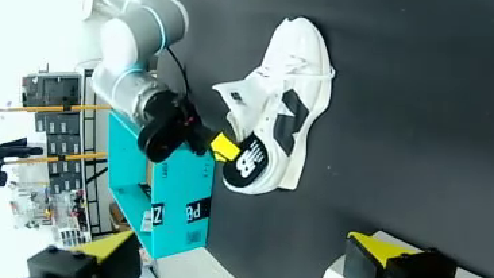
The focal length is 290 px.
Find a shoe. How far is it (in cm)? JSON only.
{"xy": [280, 97], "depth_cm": 40.5}
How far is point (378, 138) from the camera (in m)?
0.36
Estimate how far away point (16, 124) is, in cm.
236.4
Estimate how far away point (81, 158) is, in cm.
254.6
